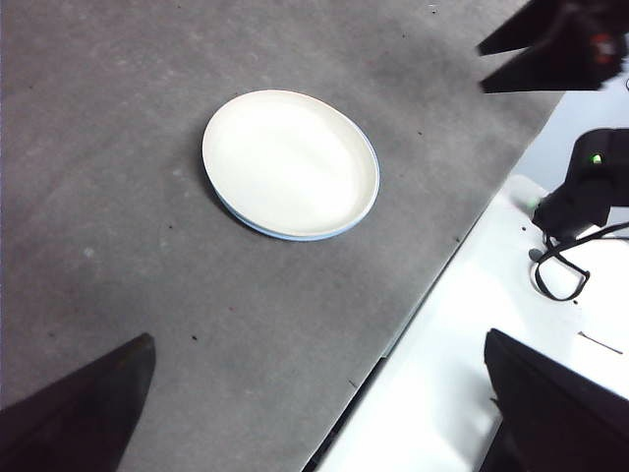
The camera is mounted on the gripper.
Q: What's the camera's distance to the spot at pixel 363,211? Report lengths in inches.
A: 20.0 inches
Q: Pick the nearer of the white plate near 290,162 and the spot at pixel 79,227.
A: the spot at pixel 79,227
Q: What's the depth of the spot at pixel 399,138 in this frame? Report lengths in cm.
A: 60.6 centimetres
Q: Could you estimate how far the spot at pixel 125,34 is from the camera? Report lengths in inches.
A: 23.1 inches
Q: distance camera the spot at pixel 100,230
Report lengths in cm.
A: 45.8 centimetres
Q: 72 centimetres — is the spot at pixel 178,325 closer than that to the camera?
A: yes
